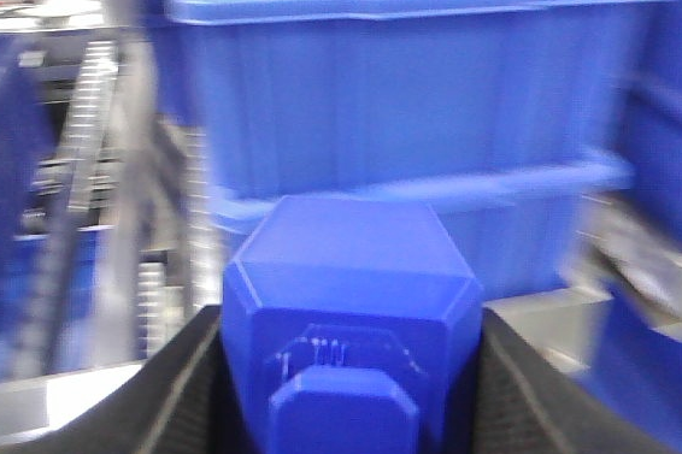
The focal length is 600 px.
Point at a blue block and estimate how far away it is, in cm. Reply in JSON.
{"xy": [348, 276], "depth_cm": 10.1}
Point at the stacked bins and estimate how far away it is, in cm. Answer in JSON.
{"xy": [423, 88], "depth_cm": 44.7}
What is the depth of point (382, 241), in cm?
11.7
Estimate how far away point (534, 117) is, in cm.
48.6
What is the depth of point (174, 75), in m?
0.83
